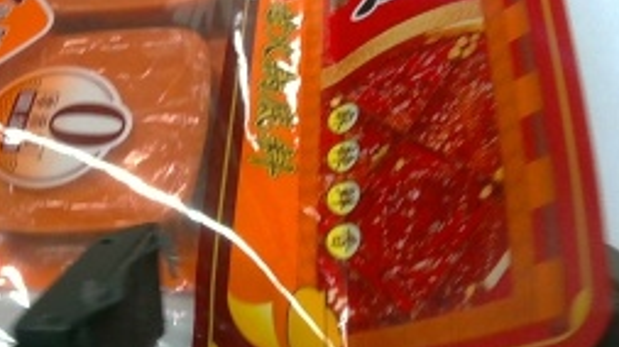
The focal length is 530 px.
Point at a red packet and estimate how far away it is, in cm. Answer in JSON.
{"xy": [402, 279], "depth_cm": 11.4}
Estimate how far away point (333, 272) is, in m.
0.121
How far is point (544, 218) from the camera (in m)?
0.102
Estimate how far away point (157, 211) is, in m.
0.126
